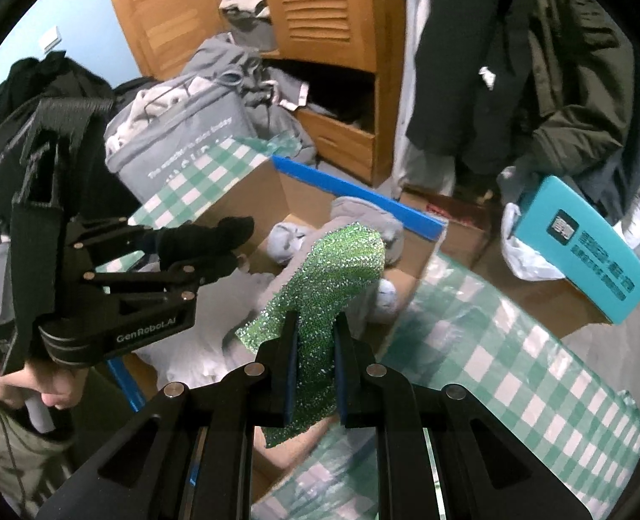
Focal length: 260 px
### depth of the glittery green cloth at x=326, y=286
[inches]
I'd estimate 4.8 in.

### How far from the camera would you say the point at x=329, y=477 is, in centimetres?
About 19.7 cm from the camera.

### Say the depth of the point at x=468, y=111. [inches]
That's 14.5 in.

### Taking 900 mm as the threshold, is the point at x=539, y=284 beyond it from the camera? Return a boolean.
false

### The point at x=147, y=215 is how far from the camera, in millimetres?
432 mm.

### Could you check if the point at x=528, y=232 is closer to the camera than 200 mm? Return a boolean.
false

